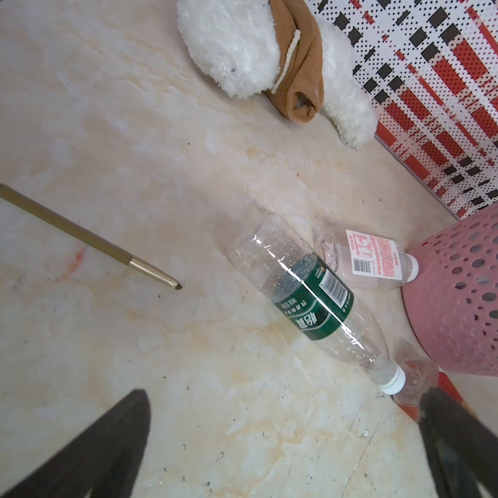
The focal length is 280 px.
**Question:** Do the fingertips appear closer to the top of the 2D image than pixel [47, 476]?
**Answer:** yes

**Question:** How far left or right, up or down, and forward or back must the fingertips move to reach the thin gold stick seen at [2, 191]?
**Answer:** left: 7.9 inches, then up: 1.2 inches, then forward: 5.2 inches

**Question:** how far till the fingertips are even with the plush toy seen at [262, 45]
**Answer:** around 11.4 inches

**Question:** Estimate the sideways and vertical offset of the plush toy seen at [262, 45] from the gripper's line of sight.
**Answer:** left: 0.9 inches, then up: 5.2 inches

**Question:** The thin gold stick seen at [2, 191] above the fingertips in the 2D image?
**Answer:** yes

